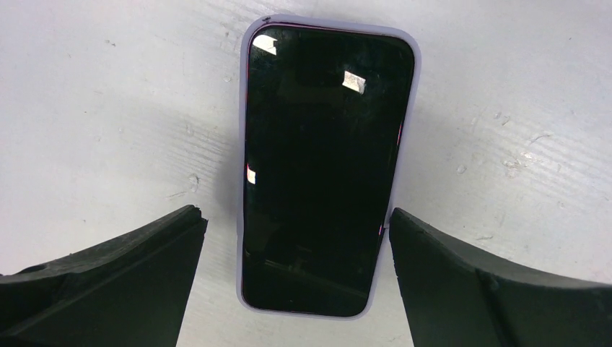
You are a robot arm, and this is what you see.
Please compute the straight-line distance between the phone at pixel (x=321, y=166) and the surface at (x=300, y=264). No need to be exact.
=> 2 inches
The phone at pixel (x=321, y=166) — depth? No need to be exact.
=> 6 inches
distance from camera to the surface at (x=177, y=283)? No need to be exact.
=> 5 inches
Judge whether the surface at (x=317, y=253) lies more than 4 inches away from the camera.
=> yes
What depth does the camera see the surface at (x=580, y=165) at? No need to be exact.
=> 6 inches
